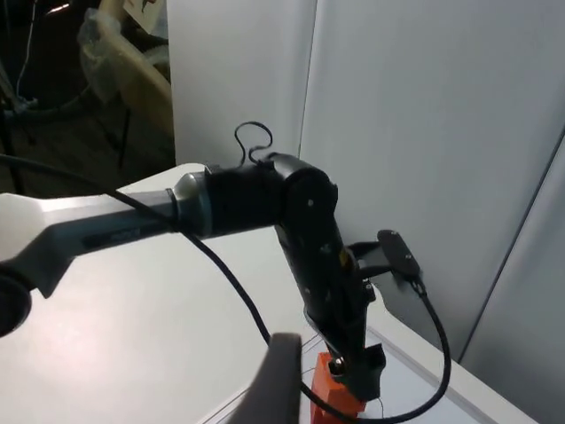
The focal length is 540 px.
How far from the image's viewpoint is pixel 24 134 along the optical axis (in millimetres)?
2706

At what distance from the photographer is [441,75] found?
688 millimetres

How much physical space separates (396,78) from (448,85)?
0.265 feet

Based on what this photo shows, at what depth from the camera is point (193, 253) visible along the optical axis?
2.972 feet

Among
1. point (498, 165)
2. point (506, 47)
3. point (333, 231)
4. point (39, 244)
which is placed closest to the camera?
point (39, 244)

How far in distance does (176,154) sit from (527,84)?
2.831 feet

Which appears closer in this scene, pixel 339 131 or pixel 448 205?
pixel 448 205

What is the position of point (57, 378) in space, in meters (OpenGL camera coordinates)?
(-0.287, -0.212, -0.689)

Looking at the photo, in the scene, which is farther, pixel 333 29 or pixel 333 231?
pixel 333 29

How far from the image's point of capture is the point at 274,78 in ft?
3.051

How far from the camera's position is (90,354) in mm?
723

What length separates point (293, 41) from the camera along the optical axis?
2.830 feet

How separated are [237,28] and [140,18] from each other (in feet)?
4.345

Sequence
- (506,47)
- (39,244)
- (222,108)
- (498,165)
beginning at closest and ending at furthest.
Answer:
(39,244)
(506,47)
(498,165)
(222,108)

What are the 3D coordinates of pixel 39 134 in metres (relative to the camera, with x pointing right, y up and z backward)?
(-1.204, 0.384, -2.715)

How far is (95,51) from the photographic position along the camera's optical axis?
81.83 inches

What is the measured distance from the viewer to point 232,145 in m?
1.114

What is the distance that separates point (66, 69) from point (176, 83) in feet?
7.243

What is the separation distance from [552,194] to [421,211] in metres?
0.194

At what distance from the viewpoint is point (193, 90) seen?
3.732 feet

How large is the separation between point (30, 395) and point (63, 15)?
2826 mm

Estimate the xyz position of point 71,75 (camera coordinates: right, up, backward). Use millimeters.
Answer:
(-1193, 770, -3107)

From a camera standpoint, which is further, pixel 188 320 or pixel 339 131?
pixel 339 131
